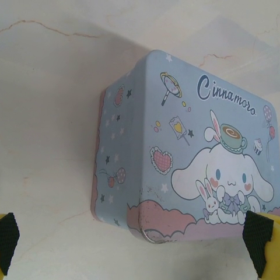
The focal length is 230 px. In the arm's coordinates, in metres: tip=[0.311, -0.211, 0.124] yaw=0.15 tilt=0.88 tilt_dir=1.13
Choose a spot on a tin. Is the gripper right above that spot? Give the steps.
Tin: at (201, 146)
Going straight down, the gripper lands at: (55, 209)
Gap right in the picture ≈ 0.082 m
Gap up in the picture ≈ 0.045 m
Picture right, in the arm's axes = (cos(yaw), sin(yaw)) = (cos(0.15), sin(0.15)) = (0.989, 0.149)
Picture up, in the arm's axes = (-sin(yaw), cos(yaw)) = (-0.149, 0.989)
Move = gap right × picture right + gap up × picture up = 0.082 × (0.989, 0.149) + 0.045 × (-0.149, 0.989) = (0.074, 0.057) m
Goal = tip + move = (0.311, -0.211) + (0.074, 0.057) = (0.385, -0.154) m
Distance to move = √(0.074² + 0.057²) = 0.093 m
Lined up (within 0.02 m)? 0.093 ≥ 0.02, so no
